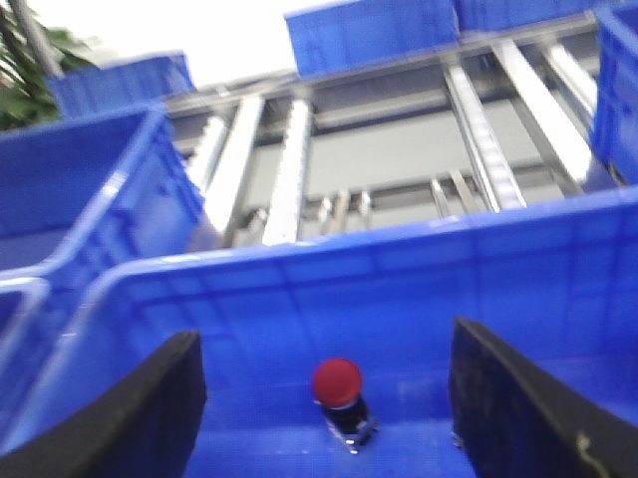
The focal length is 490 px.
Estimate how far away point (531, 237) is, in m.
0.333
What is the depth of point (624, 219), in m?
0.320
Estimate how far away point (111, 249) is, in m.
0.483
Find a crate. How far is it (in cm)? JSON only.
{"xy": [90, 90], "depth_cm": 168.7}
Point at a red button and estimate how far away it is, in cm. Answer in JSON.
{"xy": [337, 380], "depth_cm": 36.3}
